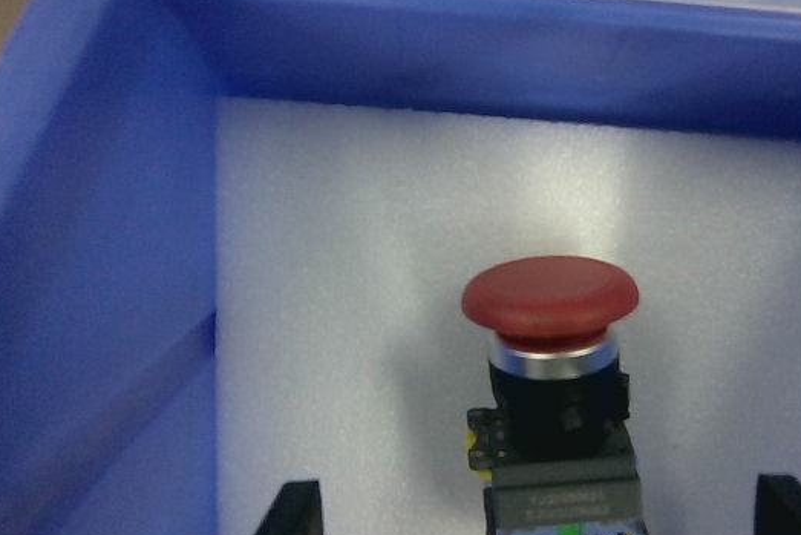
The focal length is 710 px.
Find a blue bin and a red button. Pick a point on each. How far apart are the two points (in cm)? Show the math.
Blue bin: pixel (117, 65), depth ≈ 11.8 cm
Red button: pixel (545, 302), depth ≈ 14.9 cm
Difference in the image plane ≈ 8.5 cm
Depth difference = 14.9 − 11.8 = 3.1 cm
Distance = √(difference in the image plane² + depth difference²) = √(8.5² + 3.1²) = 9.0 cm
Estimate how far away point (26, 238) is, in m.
0.098
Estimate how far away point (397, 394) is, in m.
0.183
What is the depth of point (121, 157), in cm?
12.3
